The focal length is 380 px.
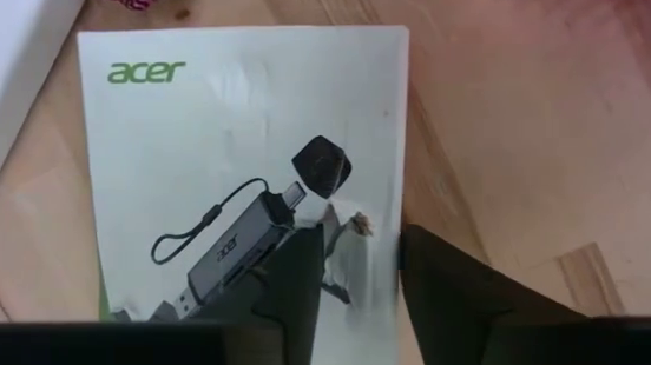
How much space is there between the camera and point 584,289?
106mm

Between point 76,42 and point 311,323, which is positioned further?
point 76,42

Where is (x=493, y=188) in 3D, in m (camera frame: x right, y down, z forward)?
(0.046, 0.002, 0.105)

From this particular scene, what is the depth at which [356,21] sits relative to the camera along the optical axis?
0.10 m

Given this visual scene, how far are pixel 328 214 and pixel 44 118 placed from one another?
0.298 feet

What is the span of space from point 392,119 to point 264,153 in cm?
3.5

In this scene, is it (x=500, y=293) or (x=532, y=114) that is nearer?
(x=500, y=293)

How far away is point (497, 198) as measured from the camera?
105mm

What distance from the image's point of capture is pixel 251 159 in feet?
0.35

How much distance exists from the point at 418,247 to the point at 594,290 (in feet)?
0.20

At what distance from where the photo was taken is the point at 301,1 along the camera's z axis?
0.10 meters

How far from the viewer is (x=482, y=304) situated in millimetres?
62

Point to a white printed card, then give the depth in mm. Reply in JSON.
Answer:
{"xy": [250, 170], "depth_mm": 106}

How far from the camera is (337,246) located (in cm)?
10.7

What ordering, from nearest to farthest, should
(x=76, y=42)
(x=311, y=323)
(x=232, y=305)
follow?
(x=232, y=305) → (x=311, y=323) → (x=76, y=42)

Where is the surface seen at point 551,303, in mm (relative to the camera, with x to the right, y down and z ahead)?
(37, 20, 62)

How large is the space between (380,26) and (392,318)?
8.0 cm

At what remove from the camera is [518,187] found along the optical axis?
104mm
